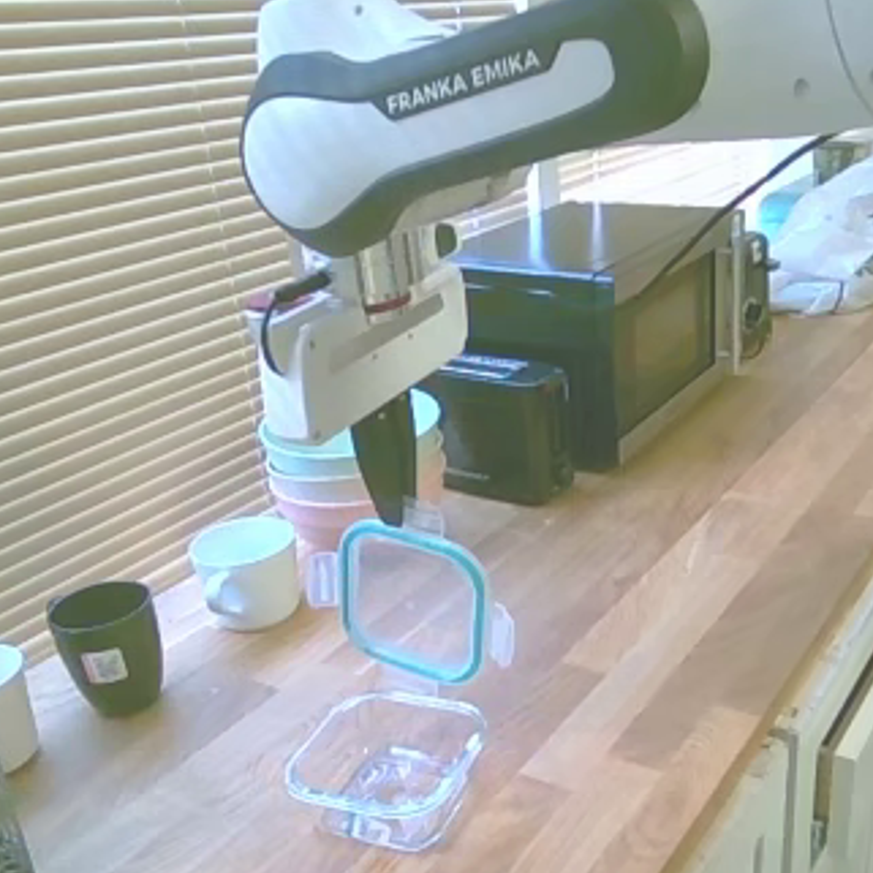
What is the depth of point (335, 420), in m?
0.675
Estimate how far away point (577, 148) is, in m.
0.467
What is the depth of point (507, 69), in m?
0.455
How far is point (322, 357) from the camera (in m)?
0.654
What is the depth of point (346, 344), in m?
0.678
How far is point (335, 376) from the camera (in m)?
0.669
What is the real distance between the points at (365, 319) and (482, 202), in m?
0.123
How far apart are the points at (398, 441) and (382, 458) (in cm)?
2.0
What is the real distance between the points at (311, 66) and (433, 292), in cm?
25.8
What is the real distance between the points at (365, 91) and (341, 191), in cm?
4.9
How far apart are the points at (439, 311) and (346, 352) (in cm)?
10.7
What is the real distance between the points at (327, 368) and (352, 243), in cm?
13.7
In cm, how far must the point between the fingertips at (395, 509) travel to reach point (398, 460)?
4.5
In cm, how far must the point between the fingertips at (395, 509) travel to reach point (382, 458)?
5.4
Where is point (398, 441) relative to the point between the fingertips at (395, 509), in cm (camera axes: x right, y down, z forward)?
0.6, -4.8, -2.9
